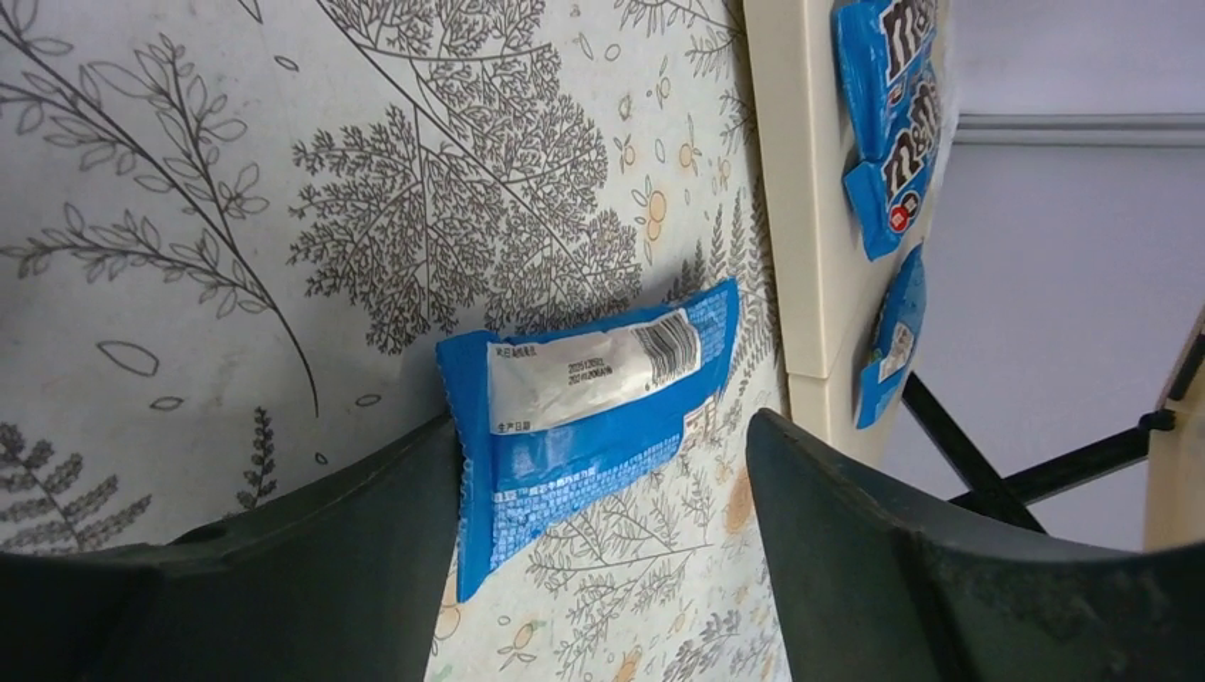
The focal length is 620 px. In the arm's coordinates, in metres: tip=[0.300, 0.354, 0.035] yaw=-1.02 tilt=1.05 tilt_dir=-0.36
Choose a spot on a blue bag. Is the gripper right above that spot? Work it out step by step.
Blue bag: pixel (590, 405)
Where the gripper would land: (569, 412)
Offset right in the picture ≈ 0.008 m
Offset up in the picture ≈ 0.000 m
Picture right, in the arm's axes = (cos(yaw), sin(yaw)) = (cos(-1.02), sin(-1.02)) = (0.523, -0.852)
Picture up, in the arm's axes = (-sin(yaw), cos(yaw)) = (0.852, 0.523)
Move = offset right × picture right + offset up × picture up = 0.008 × (0.523, -0.852) + 0.000 × (0.852, 0.523) = (0.004, -0.007) m
Goal = tip + move = (0.300, 0.354) + (0.004, -0.007) = (0.304, 0.347) m
Distance to move = √(0.004² + (-0.007)²) = 0.008 m
Lined up (within 0.02 m)? 0.008 < 0.02, so yes
